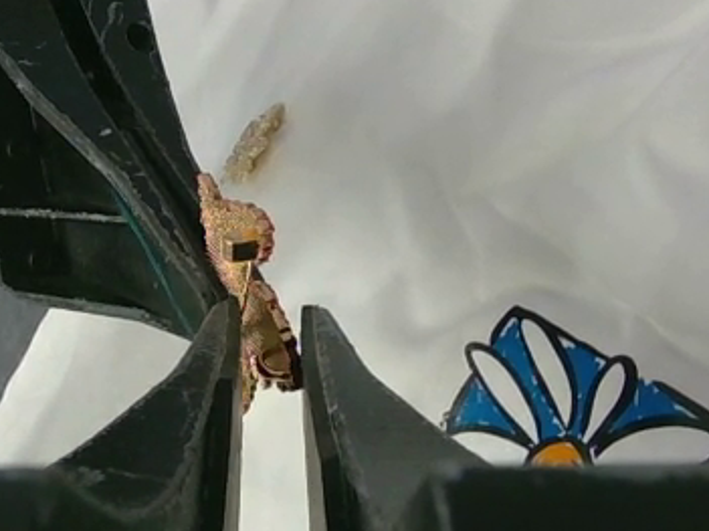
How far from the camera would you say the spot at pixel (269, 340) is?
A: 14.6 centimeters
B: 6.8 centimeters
A
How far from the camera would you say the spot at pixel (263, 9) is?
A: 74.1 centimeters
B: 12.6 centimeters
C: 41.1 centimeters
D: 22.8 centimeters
C
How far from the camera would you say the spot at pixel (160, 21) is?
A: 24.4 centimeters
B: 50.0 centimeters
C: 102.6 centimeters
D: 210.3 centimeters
B
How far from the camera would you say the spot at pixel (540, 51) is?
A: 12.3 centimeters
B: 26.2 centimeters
B
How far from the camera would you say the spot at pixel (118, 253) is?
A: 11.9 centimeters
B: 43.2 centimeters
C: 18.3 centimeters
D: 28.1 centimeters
C
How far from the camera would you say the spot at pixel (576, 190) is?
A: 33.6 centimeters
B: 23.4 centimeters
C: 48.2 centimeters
B
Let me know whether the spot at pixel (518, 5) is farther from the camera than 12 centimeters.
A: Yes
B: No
A
